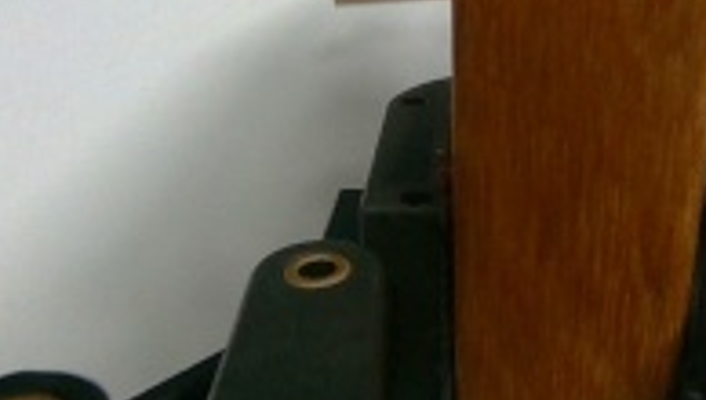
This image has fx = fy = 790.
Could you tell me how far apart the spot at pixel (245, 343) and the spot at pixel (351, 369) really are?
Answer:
0.009 m
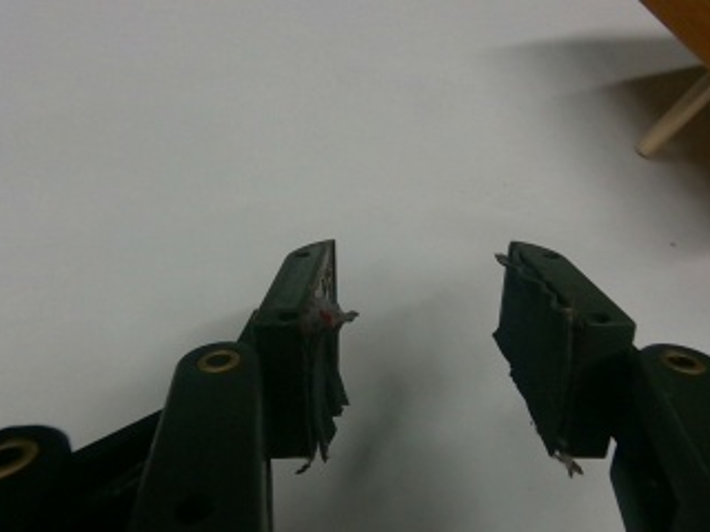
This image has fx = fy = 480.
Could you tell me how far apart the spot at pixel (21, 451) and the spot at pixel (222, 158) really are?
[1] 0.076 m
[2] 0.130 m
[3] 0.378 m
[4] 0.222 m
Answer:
[2] 0.130 m
